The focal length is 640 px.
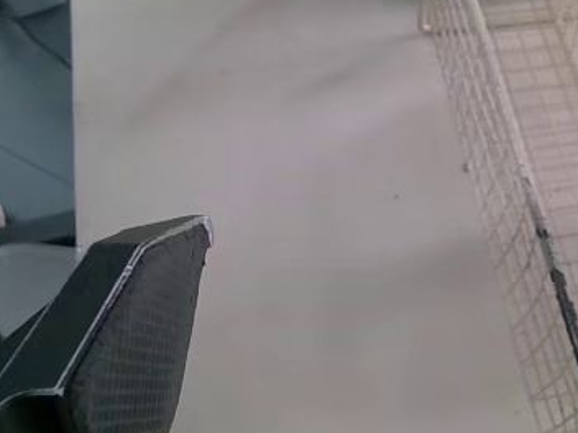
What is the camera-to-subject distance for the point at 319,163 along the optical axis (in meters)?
0.32

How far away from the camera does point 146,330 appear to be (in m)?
0.08

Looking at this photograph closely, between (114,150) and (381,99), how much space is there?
139mm

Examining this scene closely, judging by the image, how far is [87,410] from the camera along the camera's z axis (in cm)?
6.5

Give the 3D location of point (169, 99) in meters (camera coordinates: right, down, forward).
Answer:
(-0.062, -0.061, 0.351)

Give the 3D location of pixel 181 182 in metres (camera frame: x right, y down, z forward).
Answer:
(-0.052, -0.016, 0.324)

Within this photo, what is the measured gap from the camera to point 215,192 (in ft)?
1.04

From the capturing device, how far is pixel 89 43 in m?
0.38

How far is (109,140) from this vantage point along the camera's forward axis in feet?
1.13

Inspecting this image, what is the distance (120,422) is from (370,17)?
0.32 m

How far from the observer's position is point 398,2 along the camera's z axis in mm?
362

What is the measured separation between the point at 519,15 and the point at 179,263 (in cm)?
31.4

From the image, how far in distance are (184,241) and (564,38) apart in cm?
30.7

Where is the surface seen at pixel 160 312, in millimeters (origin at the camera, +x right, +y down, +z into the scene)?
(-16, 12, 84)

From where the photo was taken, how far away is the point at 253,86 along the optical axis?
0.35 meters

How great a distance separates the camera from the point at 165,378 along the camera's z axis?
8.5 cm

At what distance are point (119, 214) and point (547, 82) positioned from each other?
0.744ft

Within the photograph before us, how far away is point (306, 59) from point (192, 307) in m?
0.27
